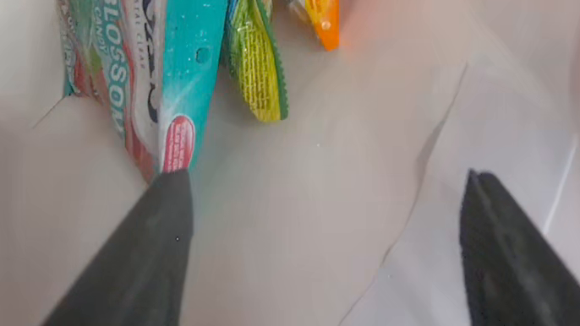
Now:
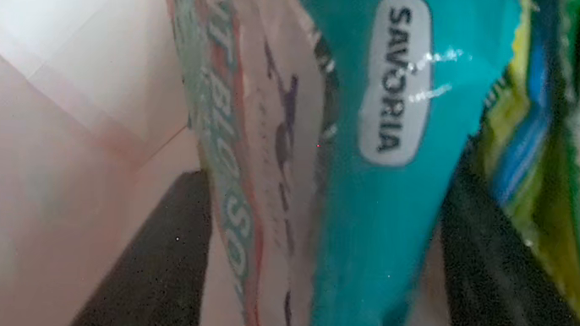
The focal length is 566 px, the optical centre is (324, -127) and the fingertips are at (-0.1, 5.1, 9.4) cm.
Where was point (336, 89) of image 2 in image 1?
out of view
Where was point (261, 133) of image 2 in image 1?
out of view
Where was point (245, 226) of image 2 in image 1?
[122, 74]
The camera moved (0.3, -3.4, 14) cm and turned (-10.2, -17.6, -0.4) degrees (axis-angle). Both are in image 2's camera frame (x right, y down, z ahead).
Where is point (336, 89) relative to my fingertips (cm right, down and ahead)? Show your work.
In image 1: out of view, so can't triangulate
Estimated depth ≈ 7.5 cm
Right of the camera ≈ 0.2 cm
Down from the camera ≈ 2.7 cm
From the fingertips = (right, down, depth) − fingertips = (0.2, 2.7, 7.5) − (-0.1, 5.1, 9.4) = (0.3, -2.4, -1.9) cm
Between the fingers? no
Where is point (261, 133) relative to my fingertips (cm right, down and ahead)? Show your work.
In image 1: out of view, so can't triangulate
Estimated depth ≈ 9.0 cm
Right of the camera ≈ -1.0 cm
Down from the camera ≈ 3.9 cm
From the fingertips = (right, down, depth) − fingertips = (-1.0, 3.9, 9.0) − (-0.1, 5.1, 9.4) = (-0.9, -1.2, -0.4) cm
Between the fingers? maybe
